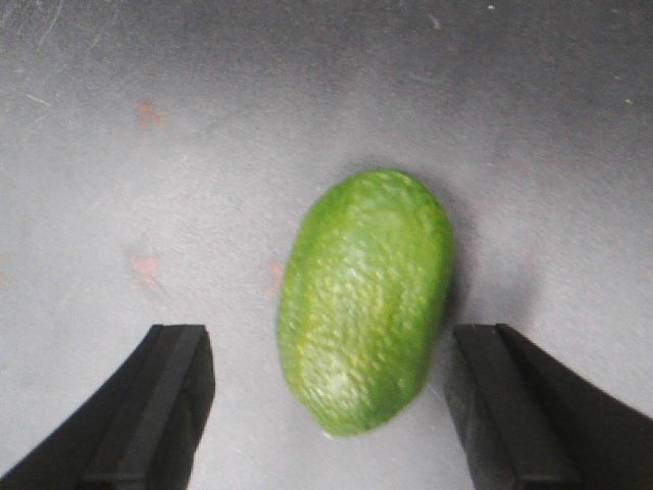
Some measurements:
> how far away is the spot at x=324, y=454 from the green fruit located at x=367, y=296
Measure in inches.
~3.1 inches
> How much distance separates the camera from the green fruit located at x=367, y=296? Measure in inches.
~5.7 inches
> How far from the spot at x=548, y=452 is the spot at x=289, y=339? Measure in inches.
~3.6 inches
